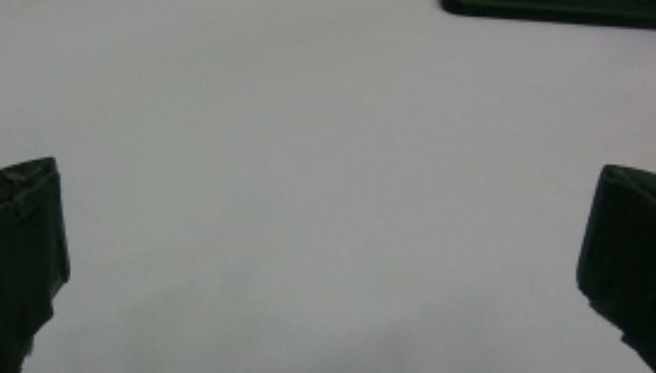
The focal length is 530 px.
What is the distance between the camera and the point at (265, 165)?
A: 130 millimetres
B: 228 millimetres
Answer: B: 228 millimetres
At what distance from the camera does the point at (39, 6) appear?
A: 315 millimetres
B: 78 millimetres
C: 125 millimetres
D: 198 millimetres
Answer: A: 315 millimetres
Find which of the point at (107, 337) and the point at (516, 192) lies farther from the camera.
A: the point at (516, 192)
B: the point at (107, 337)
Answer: A: the point at (516, 192)
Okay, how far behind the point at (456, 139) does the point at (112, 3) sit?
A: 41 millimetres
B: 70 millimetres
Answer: B: 70 millimetres
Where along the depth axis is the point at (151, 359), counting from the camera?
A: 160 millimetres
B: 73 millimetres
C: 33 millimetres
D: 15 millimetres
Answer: A: 160 millimetres
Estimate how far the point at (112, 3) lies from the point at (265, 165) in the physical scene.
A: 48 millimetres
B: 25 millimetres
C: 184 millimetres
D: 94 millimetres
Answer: C: 184 millimetres
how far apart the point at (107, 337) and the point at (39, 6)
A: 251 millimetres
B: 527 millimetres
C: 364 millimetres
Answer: A: 251 millimetres
